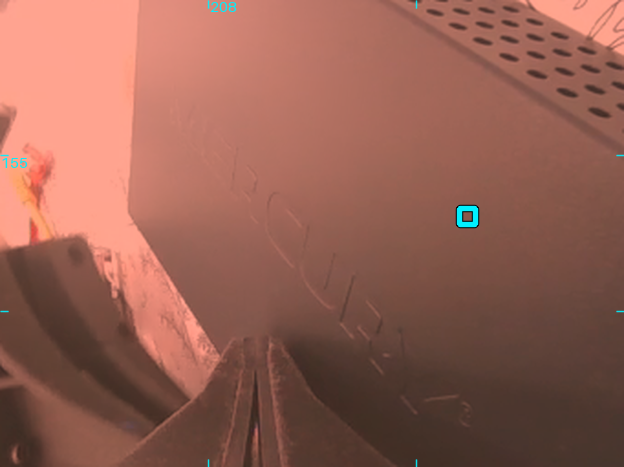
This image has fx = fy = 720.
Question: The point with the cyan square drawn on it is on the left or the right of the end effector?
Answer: Right.

